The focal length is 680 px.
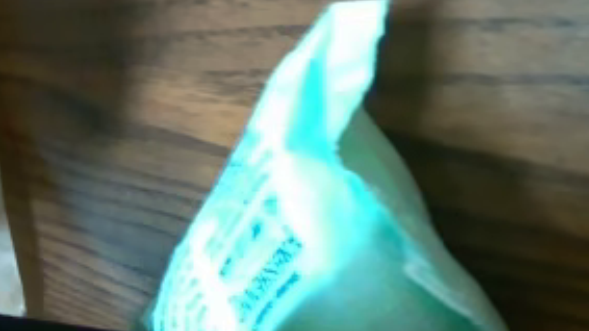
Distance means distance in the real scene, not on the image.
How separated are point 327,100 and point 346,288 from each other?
24 mm

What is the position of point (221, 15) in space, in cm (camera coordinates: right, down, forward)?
(-1.2, -2.6, 12.4)

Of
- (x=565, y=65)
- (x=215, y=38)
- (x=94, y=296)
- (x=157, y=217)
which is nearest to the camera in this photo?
(x=565, y=65)

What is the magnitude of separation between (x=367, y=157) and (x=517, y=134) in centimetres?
2.2

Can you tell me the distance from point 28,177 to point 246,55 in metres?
0.085

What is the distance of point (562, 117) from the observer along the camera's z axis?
0.088 m

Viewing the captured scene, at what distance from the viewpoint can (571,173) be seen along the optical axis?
3.54 inches

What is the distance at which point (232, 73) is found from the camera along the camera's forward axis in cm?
12.7

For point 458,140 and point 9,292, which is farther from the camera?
point 9,292

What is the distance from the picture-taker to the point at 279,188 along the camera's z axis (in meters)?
0.094

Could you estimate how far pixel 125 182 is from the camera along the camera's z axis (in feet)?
0.518

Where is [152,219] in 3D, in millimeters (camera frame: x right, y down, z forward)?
(-30, 12, 156)

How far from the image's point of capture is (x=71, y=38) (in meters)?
0.154

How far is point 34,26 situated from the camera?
162 mm

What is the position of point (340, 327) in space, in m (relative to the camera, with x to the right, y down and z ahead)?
(0.006, 0.021, 0.090)

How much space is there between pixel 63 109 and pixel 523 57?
11.1cm

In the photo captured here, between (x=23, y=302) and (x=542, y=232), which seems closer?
(x=542, y=232)

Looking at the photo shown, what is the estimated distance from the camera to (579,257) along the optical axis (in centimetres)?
9.3

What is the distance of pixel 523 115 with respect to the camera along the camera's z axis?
0.092 m

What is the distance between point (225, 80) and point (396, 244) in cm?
5.6

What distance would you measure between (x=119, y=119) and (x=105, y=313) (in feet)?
0.182

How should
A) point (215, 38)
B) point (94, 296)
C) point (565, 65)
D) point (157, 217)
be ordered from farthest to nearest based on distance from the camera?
point (94, 296) → point (157, 217) → point (215, 38) → point (565, 65)

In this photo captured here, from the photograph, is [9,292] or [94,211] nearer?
[94,211]
